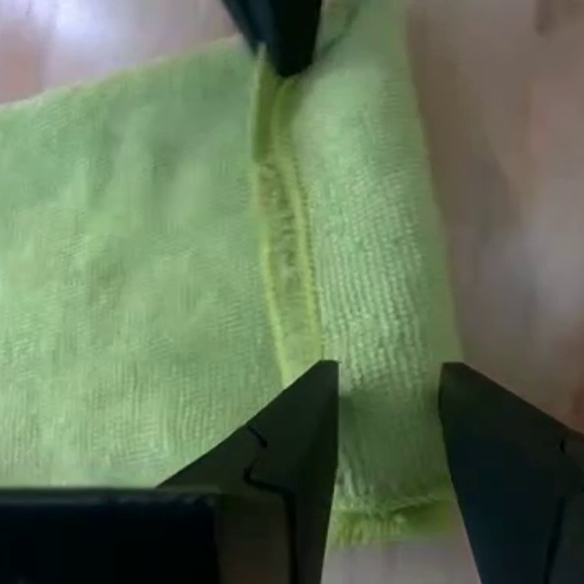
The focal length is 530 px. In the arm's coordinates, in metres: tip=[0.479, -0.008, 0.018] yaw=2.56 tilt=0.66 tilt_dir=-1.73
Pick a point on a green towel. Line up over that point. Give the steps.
Green towel: at (150, 236)
Where the gripper would land: (399, 388)
Offset right in the image ~ -0.074 m
Offset up in the image ~ 0.046 m
Image right, in the arm's axes = (cos(yaw), sin(yaw)) = (cos(2.56), sin(2.56)) = (-0.836, 0.549)
Image up, in the arm's axes = (-sin(yaw), cos(yaw)) = (-0.549, -0.836)
Move = offset right * image right + offset up * image up = -0.074 * (-0.836, 0.549) + 0.046 * (-0.549, -0.836) = (0.037, -0.079) m
Target = tip + move = (0.479, -0.008) + (0.037, -0.079) = (0.516, -0.087) m
Length of the move = sqrt(0.037**2 + (-0.079)**2) = 0.087 m
Already lined up (within 0.02 m)? 0.087 >= 0.02, so no
